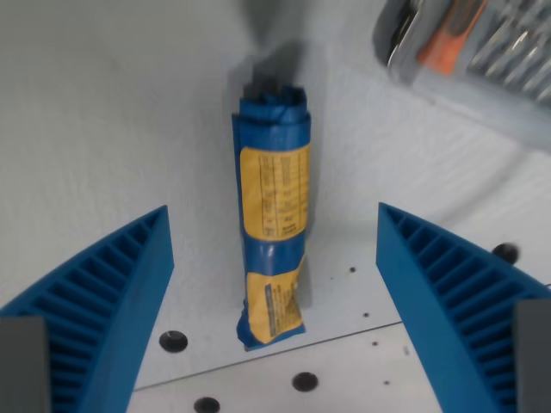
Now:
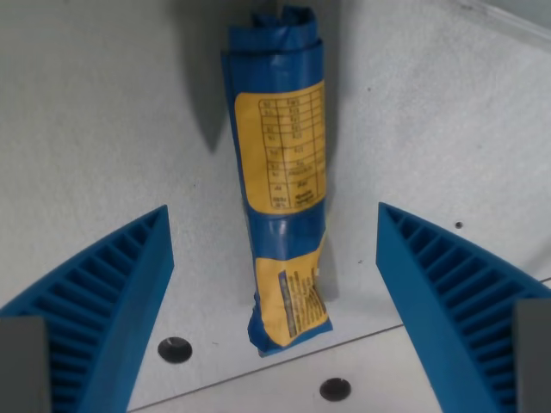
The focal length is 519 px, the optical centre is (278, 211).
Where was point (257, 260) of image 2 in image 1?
[249, 274]
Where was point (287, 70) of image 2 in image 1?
[283, 137]
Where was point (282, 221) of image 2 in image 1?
[271, 246]
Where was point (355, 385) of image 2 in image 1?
[322, 378]
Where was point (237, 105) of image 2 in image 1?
[242, 156]
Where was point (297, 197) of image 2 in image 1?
[283, 228]
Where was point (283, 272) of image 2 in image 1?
[269, 285]
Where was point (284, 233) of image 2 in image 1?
[271, 255]
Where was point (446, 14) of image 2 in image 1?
[407, 96]
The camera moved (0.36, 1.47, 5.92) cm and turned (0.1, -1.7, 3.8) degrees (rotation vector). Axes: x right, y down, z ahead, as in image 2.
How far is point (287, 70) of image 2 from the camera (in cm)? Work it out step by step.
Same point in image 1: (283, 137)
Lens distortion: small
Corrected for the turn = (283, 137) rotated by (-0.1, 1.7, -3.8) degrees = (294, 137)
Shift in y = 137 - 70 = 67 px
Pixels from centre = 137 - 211 = -74 px
Depth = (focal length * move down - pixels from centre * move ahead) / shift = (519 * 1.47 - (-74) * 5.92) / 67 = (762.93 - (-438.08)) / 67 = 1201.01 / 67 = 17.9 cm
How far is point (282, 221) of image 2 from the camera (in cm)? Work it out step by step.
Same point in image 1: (271, 246)
Lens distortion: small
Corrected for the turn = (271, 246) rotated by (-0.1, 1.7, -3.8) degrees = (289, 247)
Shift in y = 247 - 221 = 26 px
Pixels from centre = 247 - 211 = 36 px
Depth = (focal length * move down - pixels from centre * move ahead) / shift = (519 * 1.47 - 36 * 5.92) / 26 = (762.93 - 213.12) / 26 = 549.81 / 26 = 21.1 cm
